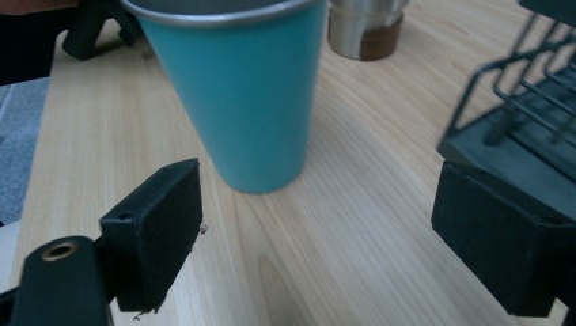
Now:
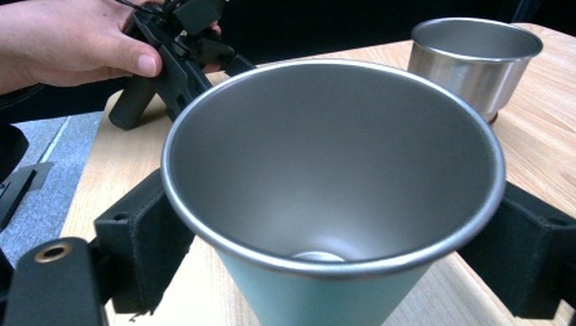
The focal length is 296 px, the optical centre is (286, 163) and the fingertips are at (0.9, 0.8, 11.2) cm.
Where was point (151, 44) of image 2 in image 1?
out of view
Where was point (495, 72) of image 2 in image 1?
out of view
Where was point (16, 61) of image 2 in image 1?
out of view
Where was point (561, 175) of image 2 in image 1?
[451, 64]
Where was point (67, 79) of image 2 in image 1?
[12, 6]
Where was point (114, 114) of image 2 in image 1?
[68, 44]
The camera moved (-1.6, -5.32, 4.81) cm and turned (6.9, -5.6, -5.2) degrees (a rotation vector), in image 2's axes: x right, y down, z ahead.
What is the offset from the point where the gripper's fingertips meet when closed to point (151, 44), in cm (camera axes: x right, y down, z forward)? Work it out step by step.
Same point in image 1: out of view, so can't triangulate
Depth ≈ 20.7 cm
Right of the camera ≈ -9.6 cm
Down from the camera ≈ -8.5 cm
From the fingertips = (right, down, depth) − fingertips = (-9.6, -8.5, 20.7) − (0.9, 0.8, 11.2) = (-10.5, -9.3, 9.5) cm
Is that point where the fingertips would close? no
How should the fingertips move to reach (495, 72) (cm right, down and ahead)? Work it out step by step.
Same point in image 1: out of view, so can't triangulate
Depth ≈ 17.8 cm
Right of the camera ≈ 12.7 cm
Down from the camera ≈ -5.6 cm
From the fingertips = (right, down, depth) − fingertips = (12.7, -5.6, 17.8) − (0.9, 0.8, 11.2) = (11.8, -6.4, 6.6) cm
Is that point where the fingertips would close? no
